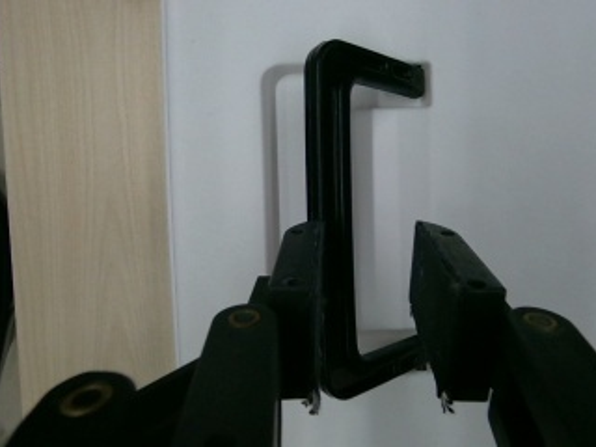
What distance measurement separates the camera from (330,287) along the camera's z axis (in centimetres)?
10.4

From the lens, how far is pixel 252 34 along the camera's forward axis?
146mm

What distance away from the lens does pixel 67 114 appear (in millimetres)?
289

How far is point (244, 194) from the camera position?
147 millimetres

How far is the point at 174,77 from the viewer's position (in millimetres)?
146

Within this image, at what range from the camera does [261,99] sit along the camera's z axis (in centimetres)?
14.6

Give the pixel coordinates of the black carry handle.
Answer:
(332, 231)

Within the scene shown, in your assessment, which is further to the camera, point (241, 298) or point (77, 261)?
point (77, 261)

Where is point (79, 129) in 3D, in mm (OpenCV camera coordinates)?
(-150, -65, 289)

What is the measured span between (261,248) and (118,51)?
0.725 feet

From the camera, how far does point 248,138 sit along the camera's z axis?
146mm

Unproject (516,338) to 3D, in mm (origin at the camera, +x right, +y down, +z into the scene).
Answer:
(35, 19, 63)

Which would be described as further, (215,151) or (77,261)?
(77,261)

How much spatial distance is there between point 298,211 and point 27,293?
0.247m

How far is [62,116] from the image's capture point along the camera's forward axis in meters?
0.289

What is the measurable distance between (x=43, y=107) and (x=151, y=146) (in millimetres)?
78

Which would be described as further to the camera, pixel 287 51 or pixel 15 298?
pixel 15 298

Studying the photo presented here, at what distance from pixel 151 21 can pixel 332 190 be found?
245mm
